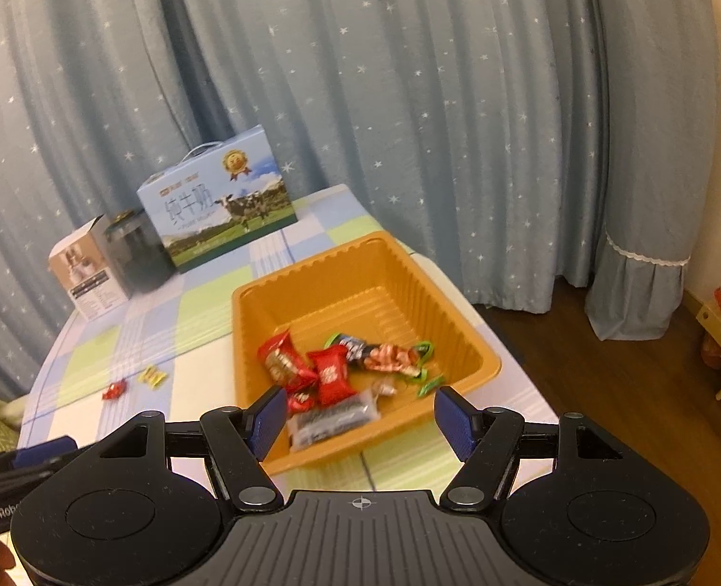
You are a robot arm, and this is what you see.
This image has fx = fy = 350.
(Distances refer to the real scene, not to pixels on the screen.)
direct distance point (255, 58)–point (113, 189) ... 491 mm
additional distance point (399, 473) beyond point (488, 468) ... 207 mm
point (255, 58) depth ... 676 mm
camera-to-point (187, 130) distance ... 677 mm
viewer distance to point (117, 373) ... 473 mm
